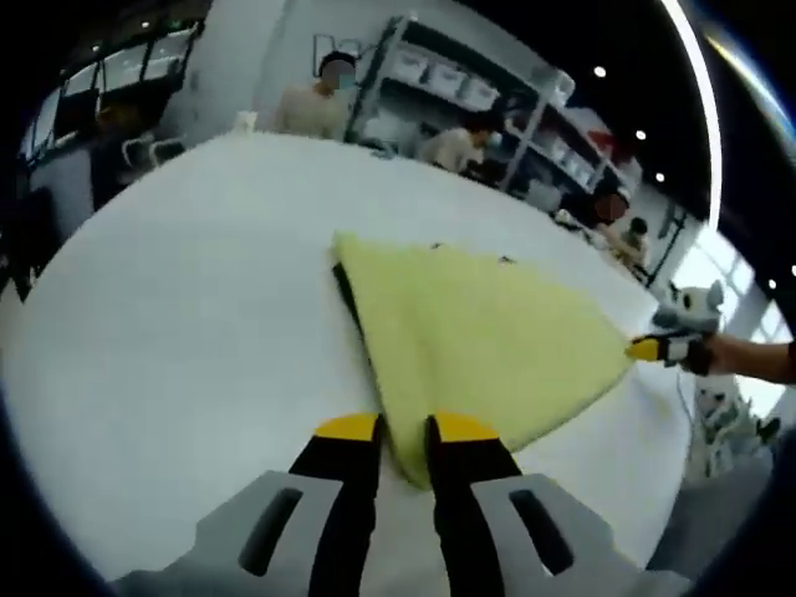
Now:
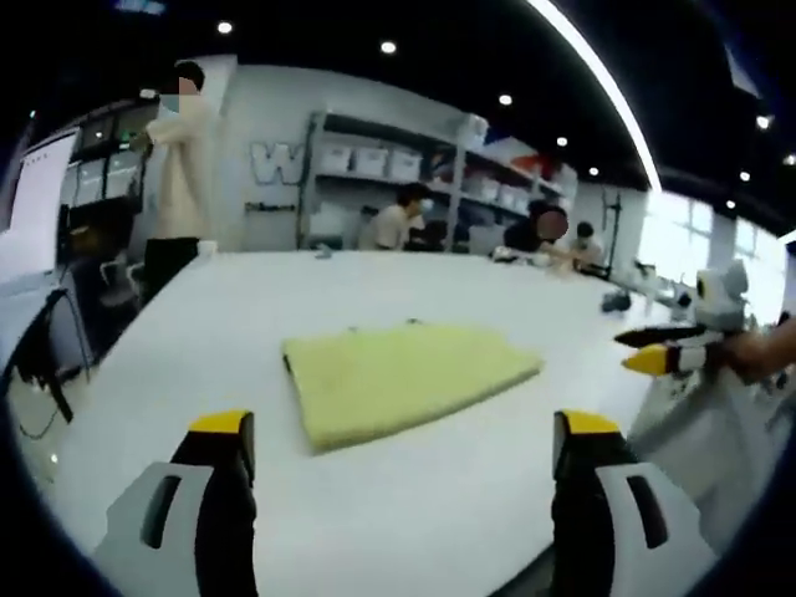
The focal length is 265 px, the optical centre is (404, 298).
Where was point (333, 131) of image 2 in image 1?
[412, 42]
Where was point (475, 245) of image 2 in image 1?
[534, 199]
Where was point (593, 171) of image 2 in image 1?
[660, 176]
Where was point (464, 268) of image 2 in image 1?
[532, 217]
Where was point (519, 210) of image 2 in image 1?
[580, 181]
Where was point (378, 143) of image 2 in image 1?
[457, 66]
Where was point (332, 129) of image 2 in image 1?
[411, 41]
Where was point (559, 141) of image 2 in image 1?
[637, 133]
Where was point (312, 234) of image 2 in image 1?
[367, 136]
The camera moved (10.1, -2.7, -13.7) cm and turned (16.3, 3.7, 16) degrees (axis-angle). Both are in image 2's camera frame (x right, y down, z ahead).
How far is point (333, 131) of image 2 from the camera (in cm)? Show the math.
Same point in image 1: (412, 42)
Lens distortion: too large to triangulate
Depth: about 230.8 cm
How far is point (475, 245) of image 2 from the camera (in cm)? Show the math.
Same point in image 1: (534, 199)
Lens distortion: too large to triangulate
Depth: about 245.1 cm
